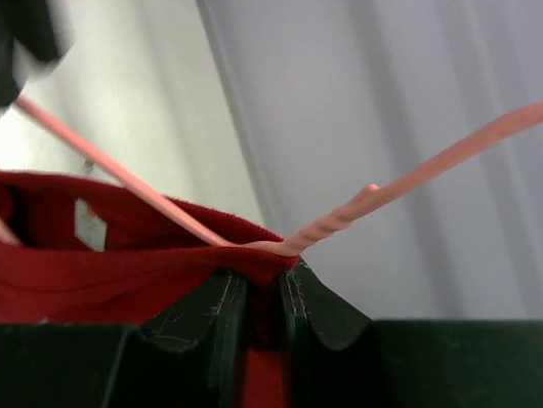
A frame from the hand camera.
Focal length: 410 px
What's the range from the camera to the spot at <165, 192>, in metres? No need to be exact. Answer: The spot at <165, 192> sits about 0.56 metres away.
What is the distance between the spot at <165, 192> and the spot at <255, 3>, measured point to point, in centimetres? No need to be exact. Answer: Estimated: 33 centimetres.
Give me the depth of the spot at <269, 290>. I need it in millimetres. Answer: The camera is 115 millimetres from the spot at <269, 290>.
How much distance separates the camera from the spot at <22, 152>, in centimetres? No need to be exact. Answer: Roughly 43 centimetres.
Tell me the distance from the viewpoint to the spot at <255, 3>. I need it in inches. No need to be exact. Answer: Somewhere near 25 inches.
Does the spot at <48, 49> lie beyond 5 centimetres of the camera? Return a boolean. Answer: True
